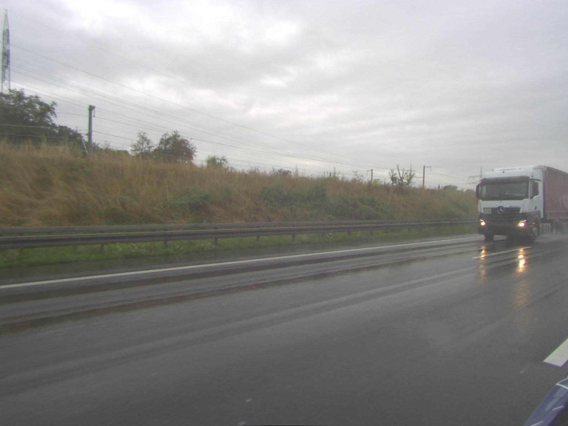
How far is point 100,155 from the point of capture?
17.6 meters

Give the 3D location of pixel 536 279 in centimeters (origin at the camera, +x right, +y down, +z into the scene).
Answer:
(535, 135, 747)

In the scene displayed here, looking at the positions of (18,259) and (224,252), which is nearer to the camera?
(18,259)

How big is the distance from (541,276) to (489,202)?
1282cm

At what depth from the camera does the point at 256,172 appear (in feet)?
80.9

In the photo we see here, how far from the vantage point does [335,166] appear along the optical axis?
3034 centimetres

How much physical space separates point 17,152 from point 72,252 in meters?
9.63

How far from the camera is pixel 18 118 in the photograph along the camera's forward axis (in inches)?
2427

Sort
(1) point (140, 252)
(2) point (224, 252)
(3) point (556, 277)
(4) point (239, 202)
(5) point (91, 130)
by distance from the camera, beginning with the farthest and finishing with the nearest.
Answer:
(5) point (91, 130) > (4) point (239, 202) > (2) point (224, 252) > (1) point (140, 252) > (3) point (556, 277)

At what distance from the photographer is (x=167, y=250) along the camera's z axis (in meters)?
11.7

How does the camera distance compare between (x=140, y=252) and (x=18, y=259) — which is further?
(x=140, y=252)

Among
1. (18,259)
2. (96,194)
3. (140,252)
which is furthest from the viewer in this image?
(96,194)

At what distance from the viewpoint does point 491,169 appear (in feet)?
63.9

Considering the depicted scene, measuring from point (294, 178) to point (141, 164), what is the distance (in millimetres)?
11170

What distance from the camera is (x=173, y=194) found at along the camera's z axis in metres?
17.5

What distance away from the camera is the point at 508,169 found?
61.6 ft

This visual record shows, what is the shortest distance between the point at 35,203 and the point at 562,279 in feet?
53.8

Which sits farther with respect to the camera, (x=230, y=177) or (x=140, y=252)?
(x=230, y=177)

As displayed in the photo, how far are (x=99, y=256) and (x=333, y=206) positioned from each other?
15.9 meters

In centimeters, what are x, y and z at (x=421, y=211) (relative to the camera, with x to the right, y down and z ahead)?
(1213, -17, 3100)

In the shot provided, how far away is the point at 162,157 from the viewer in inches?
827

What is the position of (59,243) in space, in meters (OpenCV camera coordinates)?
(-6.31, 0.83, 9.92)

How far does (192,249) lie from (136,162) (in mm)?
9616
